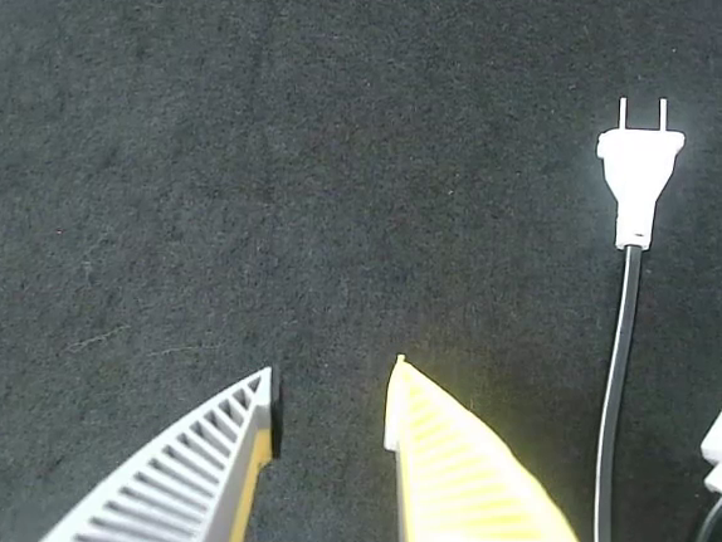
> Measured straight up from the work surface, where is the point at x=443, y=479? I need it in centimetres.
Approx. 8.1cm.
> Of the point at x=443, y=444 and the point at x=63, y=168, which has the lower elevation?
The point at x=63, y=168.
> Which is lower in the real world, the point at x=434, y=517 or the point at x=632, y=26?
The point at x=632, y=26.
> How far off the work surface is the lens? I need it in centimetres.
Approx. 18.1cm.
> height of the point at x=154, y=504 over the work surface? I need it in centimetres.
Approx. 8.9cm.
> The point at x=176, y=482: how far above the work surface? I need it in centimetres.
Approx. 8.5cm.
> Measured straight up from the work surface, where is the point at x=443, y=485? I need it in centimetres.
Approx. 8.3cm.
